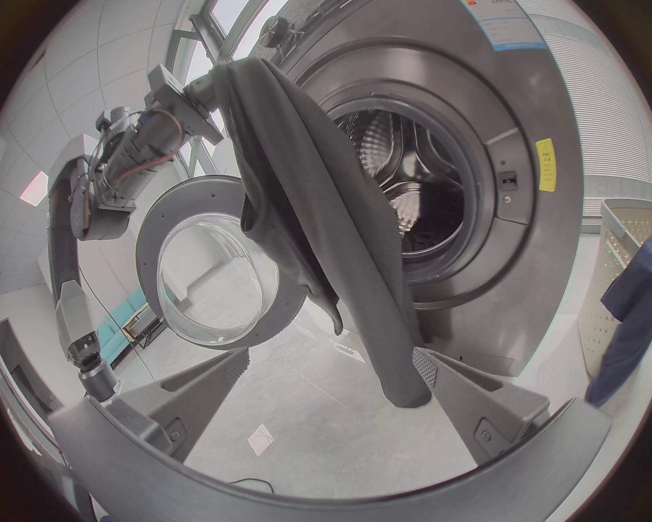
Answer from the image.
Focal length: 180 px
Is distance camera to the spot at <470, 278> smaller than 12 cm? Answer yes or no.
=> no
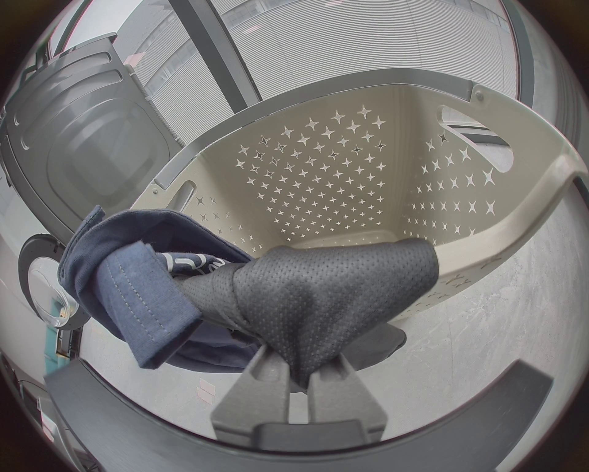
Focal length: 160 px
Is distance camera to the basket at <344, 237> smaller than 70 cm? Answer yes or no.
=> yes
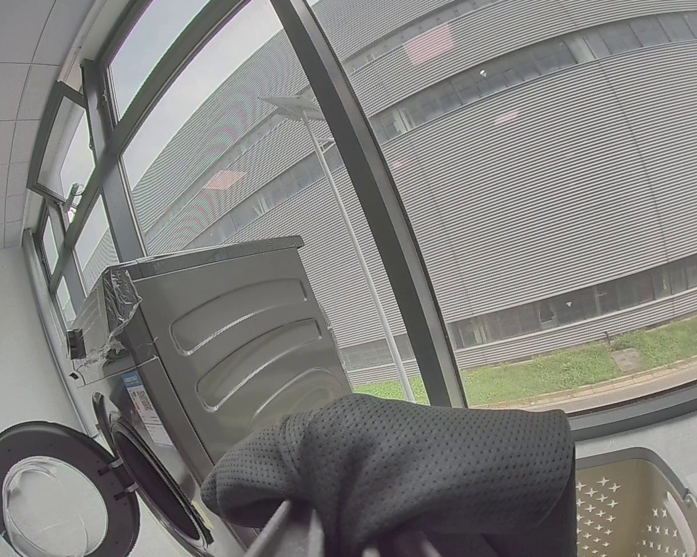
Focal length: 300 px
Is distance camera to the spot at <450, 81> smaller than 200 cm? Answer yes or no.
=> yes
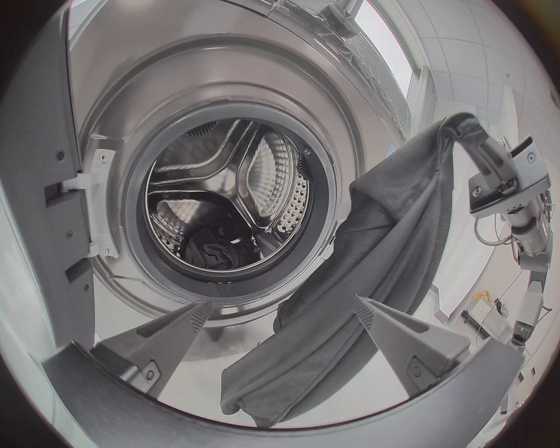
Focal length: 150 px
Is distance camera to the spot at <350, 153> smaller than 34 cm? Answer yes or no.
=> yes
